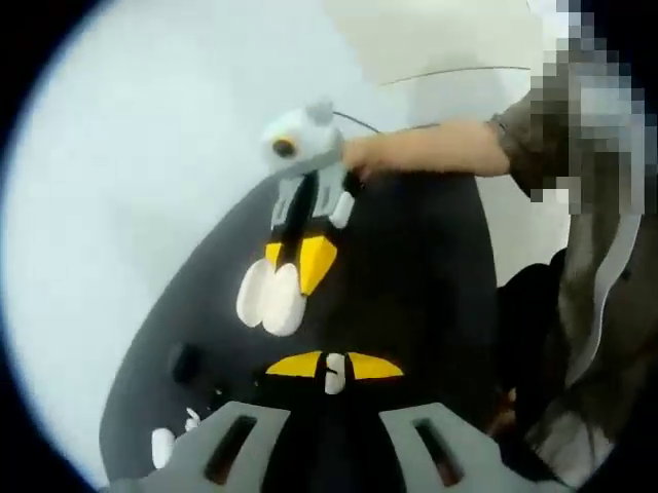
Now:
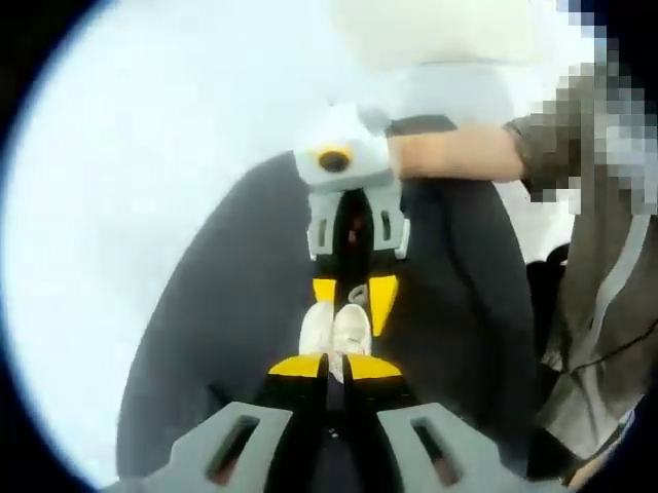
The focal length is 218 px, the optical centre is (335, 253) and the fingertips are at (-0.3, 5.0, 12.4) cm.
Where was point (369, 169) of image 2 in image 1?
[317, 153]
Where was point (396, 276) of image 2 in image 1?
[333, 243]
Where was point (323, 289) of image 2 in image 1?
[270, 251]
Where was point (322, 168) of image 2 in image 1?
[277, 155]
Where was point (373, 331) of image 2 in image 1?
[300, 286]
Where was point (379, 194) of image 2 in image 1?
[326, 173]
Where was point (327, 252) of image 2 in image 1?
[281, 222]
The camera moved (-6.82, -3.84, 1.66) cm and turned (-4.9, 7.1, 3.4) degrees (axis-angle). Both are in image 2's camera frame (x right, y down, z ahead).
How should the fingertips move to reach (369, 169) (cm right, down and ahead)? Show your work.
In image 1: (317, 153)
Lens distortion: small
Without the rotation = (317, 153) rotated by (4.9, -7.1, -3.4) degrees = (281, 129)
Parallax in x = 281 - 369 = -88 px
Pixels from centre = 281 - 335 = -54 px
Depth = (focal length * move right - pixels from centre * move ahead) / parallax = (218 * (-6.82) - (-54) * 1.66) / (-88) = (-1486.76 - (-89.64)) / (-88) = -1397.12 / (-88) = 15.9 cm
Right of the camera ≈ 2.7 cm
Down from the camera ≈ -6.5 cm
From the fingertips = (right, down, depth) - fingertips = (2.7, -6.5, 15.9) - (-0.3, 5.0, 12.4) = (3.0, -11.5, 3.5) cm
Is that point where the fingertips would close? no
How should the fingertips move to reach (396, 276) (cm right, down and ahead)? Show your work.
In image 1: (333, 243)
Lens distortion: small
Without the rotation = (333, 243) rotated by (4.9, -7.1, -3.4) degrees = (305, 225)
Parallax in x = 305 - 396 = -91 px
Pixels from centre = 305 - 335 = -30 px
Depth = (focal length * move right - pixels from centre * move ahead) / parallax = (218 * (-6.82) - (-30) * 1.66) / (-91) = (-1486.76 - (-49.8)) / (-91) = -1436.96 / (-91) = 15.8 cm
Right of the camera ≈ 4.6 cm
Down from the camera ≈ 1.8 cm
From the fingertips = (right, down, depth) - fingertips = (4.6, 1.8, 15.8) - (-0.3, 5.0, 12.4) = (4.9, -3.2, 3.4) cm
Is that point where the fingertips would close? no
